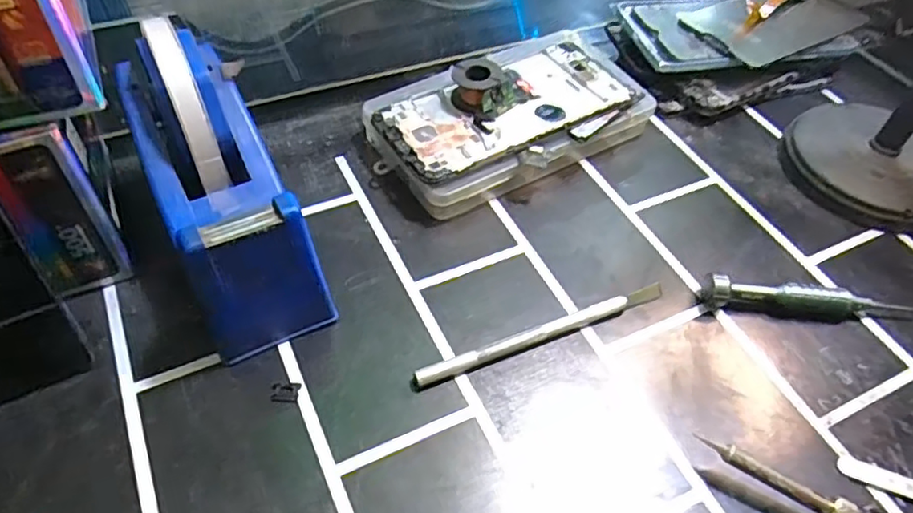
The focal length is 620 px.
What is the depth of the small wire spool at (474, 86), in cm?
37.8
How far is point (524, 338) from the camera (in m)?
0.31
